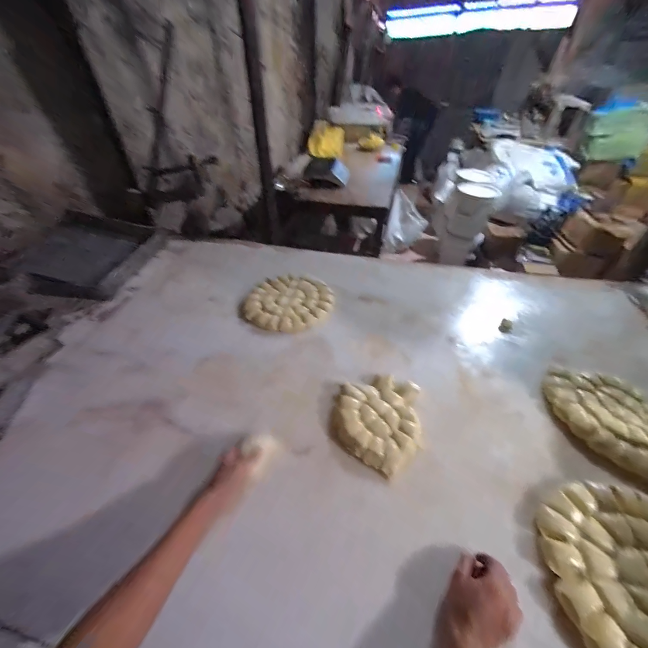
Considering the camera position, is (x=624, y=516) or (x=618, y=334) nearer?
(x=624, y=516)

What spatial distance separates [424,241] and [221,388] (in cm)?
249.4

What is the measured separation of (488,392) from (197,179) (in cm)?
151.1

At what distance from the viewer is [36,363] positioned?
0.698 m

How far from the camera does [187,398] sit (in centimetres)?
72.6

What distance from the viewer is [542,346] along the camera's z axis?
2.525ft

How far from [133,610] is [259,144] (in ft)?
6.207

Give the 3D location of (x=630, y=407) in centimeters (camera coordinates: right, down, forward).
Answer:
(67.8, 18.5, 61.4)

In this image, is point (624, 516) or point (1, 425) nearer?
point (624, 516)

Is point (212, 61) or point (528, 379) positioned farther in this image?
point (212, 61)

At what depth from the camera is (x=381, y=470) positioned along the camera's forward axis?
55.5 cm

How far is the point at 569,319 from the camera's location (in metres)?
0.906

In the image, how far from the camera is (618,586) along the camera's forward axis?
42.0 cm

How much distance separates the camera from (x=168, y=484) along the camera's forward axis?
2.014 feet

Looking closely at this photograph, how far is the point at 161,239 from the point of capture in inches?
44.34

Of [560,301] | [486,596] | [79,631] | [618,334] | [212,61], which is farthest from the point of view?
[212,61]

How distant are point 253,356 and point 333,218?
66.36 inches

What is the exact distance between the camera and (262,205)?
199.9 cm

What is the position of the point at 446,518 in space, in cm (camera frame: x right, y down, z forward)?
(22.1, 35.2, 50.2)

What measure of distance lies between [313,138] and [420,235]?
1.306m

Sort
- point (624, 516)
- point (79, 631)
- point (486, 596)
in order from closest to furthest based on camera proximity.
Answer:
point (79, 631), point (486, 596), point (624, 516)

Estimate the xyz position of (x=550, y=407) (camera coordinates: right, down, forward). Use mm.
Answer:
(543, 200, 665)

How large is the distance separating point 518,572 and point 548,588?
0.043 meters
